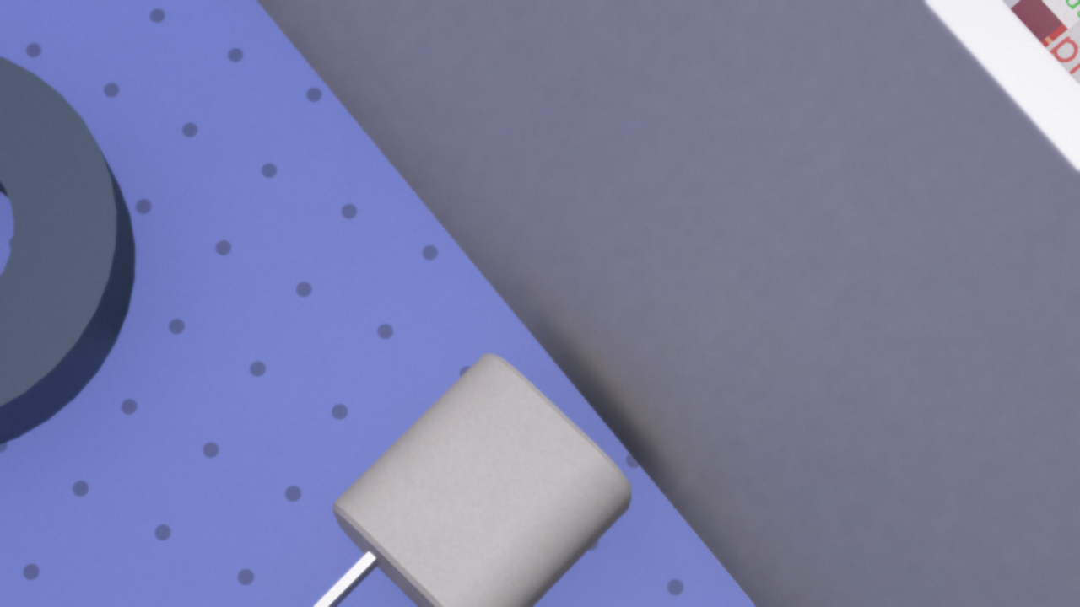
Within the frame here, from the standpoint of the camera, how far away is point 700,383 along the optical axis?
306 millimetres

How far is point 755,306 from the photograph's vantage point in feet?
0.849

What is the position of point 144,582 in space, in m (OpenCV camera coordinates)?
(-0.063, 0.044, 0.377)

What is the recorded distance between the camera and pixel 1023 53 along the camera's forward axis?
166 mm

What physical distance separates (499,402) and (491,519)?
18mm

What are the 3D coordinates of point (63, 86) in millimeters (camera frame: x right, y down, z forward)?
(-80, -37, 399)

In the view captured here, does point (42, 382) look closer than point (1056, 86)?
No

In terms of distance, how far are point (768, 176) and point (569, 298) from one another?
0.120 meters

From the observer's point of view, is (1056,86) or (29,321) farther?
(29,321)

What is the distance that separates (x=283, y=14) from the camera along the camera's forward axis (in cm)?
39.1

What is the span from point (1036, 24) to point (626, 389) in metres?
0.080

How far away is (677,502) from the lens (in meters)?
0.375

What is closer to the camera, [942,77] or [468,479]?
[942,77]

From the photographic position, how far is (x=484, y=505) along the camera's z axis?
35.4cm

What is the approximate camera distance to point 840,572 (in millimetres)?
309

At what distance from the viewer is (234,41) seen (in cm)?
40.2

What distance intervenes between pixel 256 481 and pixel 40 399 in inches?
1.44

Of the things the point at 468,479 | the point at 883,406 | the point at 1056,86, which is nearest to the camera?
the point at 1056,86

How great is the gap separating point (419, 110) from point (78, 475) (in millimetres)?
87

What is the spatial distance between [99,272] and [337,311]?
1.59 inches

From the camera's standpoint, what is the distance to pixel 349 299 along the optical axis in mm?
390

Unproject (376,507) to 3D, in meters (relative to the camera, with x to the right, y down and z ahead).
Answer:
(-0.024, 0.030, 0.354)

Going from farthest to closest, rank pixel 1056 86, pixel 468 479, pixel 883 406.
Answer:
1. pixel 468 479
2. pixel 883 406
3. pixel 1056 86
